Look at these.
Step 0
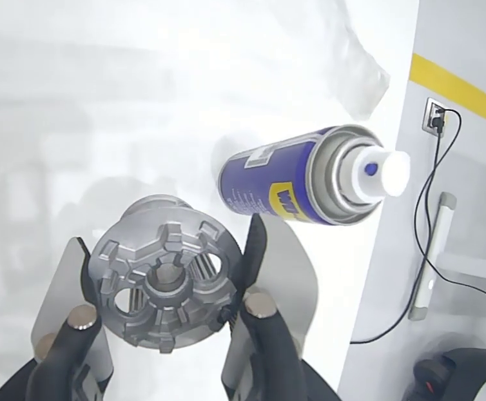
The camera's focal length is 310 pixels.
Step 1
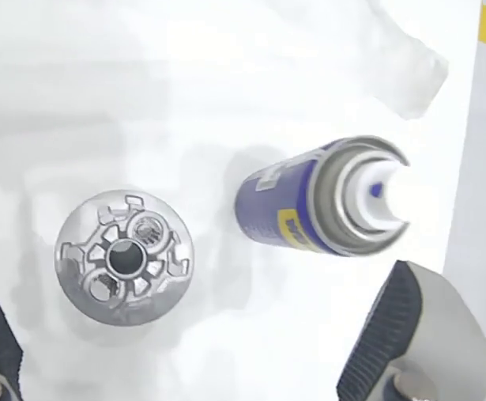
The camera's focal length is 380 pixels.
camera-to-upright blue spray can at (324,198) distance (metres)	0.14
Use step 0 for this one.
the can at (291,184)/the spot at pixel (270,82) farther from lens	spot at pixel (270,82)
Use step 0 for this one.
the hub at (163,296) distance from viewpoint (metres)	0.10
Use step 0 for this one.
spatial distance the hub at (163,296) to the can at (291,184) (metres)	0.08
